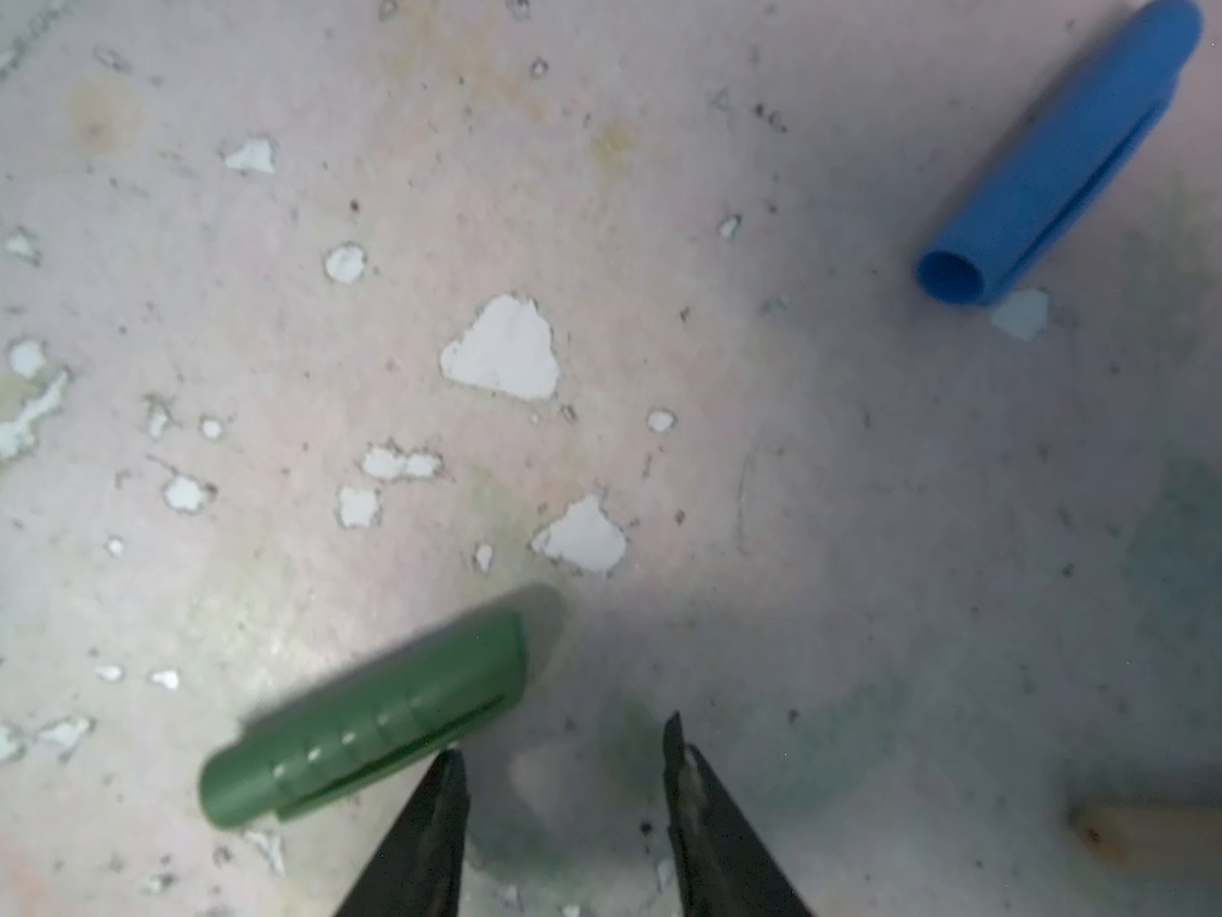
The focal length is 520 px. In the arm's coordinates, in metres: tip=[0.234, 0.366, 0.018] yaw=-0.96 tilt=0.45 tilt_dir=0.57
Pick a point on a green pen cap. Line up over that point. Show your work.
Green pen cap: pixel (449, 682)
Spot straight below the gripper: (555, 761)
Offset right in the image ≈ -0.019 m
Offset up in the image ≈ 0.017 m
Image right, in the arm's axes = (cos(yaw), sin(yaw)) = (cos(-0.96), sin(-0.96)) = (0.574, -0.819)
Image up, in the arm's axes = (-sin(yaw), cos(yaw)) = (0.819, 0.574)
Move = offset right × image right + offset up × image up = -0.019 × (0.574, -0.819) + 0.017 × (0.819, 0.574) = (0.003, 0.025) m
New position = tip + move = (0.234, 0.366) + (0.003, 0.025) = (0.237, 0.391) m
Length of the move = √(0.003² + 0.025²) = 0.025 m
Already lined up (within 0.02 m)? 0.025 ≥ 0.02, so no
